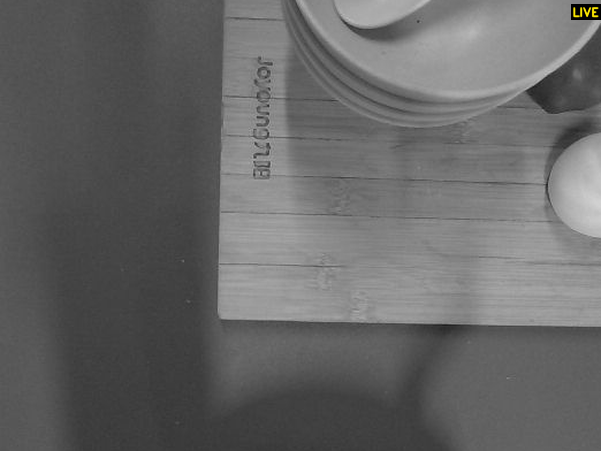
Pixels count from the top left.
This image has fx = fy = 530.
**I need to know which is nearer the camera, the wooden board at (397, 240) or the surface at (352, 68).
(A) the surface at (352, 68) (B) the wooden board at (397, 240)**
(A) the surface at (352, 68)

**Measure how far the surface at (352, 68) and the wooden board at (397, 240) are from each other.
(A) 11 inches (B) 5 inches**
(B) 5 inches

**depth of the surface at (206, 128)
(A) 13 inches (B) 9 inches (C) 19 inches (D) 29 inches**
(A) 13 inches

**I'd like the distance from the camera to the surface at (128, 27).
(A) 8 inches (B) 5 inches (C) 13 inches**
(C) 13 inches

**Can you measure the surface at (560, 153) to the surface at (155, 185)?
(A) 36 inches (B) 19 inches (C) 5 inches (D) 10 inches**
(D) 10 inches

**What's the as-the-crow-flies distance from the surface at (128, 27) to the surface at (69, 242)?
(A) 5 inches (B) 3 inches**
(A) 5 inches

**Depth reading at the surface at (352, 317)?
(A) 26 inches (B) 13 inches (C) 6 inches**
(B) 13 inches

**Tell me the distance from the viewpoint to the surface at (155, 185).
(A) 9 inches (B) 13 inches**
(B) 13 inches

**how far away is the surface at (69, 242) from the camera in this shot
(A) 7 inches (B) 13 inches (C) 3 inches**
(B) 13 inches

